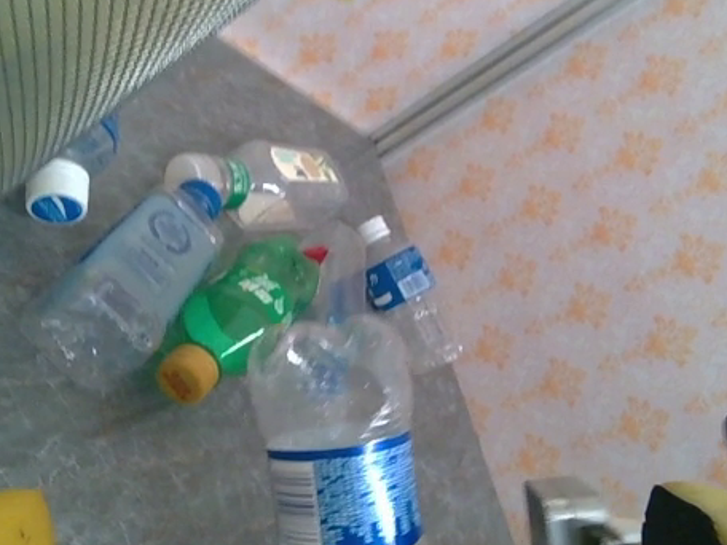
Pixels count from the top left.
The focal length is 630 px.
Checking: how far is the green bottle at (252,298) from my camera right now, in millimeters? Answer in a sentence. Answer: From where the picture was taken, the green bottle at (252,298) is about 377 mm away.
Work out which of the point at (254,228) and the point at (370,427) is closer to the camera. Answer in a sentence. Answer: Of the point at (254,228) and the point at (370,427), the camera is closer to the point at (370,427).
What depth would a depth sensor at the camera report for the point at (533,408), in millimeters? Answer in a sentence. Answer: The point at (533,408) sits 747 mm from the camera.
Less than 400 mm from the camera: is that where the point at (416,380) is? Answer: No.
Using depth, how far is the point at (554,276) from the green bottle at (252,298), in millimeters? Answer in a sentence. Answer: Between the point at (554,276) and the green bottle at (252,298), the distance is 491 mm.
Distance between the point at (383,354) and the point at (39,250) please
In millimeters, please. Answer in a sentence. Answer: The straight-line distance between the point at (383,354) and the point at (39,250) is 214 mm.
